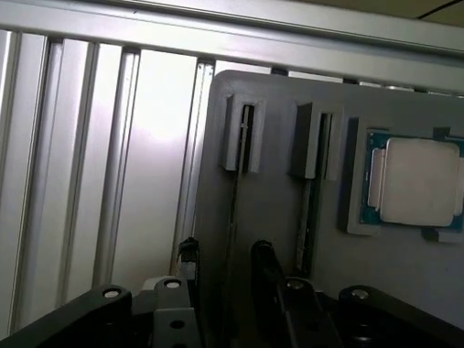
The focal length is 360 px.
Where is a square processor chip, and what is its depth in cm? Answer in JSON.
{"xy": [414, 186], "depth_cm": 17.3}
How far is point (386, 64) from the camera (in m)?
0.19
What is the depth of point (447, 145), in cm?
17.4
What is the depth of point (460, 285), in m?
0.19
